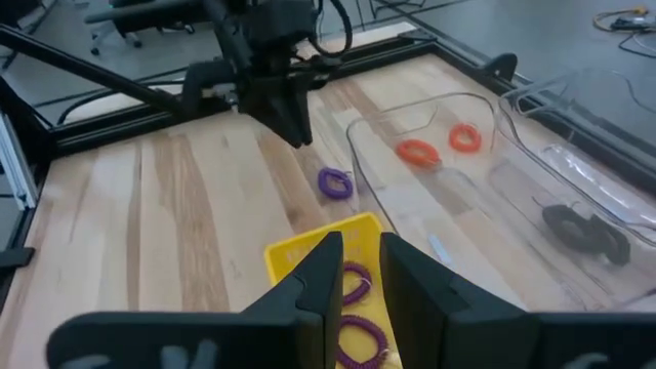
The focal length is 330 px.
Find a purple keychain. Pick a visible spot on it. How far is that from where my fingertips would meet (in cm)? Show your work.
Where the fingertips would meet: at (362, 244), depth ≈ 10.9 cm
Purple keychain: at (335, 194), depth ≈ 42.5 cm
Ahead = object depth - fingertip depth = 42.5 - 10.9 = 31.6 cm
Right of the fingertips ≈ -0.3 cm
Down from the fingertips ≈ -1.0 cm
Straight-line distance = √(ahead² + right² + down²) = √(31.6² + (-0.3)² + (-1.0)²) = 31.6 cm
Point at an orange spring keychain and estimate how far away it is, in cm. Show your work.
Pixel: (463, 129)
Opposite edges: (449, 137), (481, 137)
Size in pixels = 481 - 449 = 32 px
Actual size ≈ 4.5 cm
Distance from the camera = focal length · actual size / size in pixels = 330 · 4.5 / 32 = 46.4 cm
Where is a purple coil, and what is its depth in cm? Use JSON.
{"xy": [354, 321], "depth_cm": 30.5}
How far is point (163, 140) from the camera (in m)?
0.548
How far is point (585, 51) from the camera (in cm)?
249.2
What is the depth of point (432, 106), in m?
0.549
